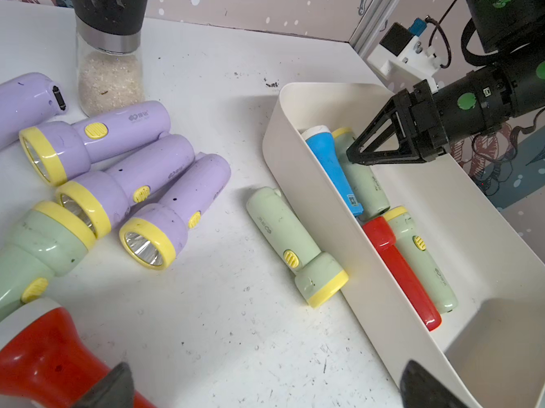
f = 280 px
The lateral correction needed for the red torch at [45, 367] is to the left.
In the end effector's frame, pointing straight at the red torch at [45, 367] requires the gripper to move down.
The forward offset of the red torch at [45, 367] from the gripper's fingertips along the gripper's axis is 3.5cm.
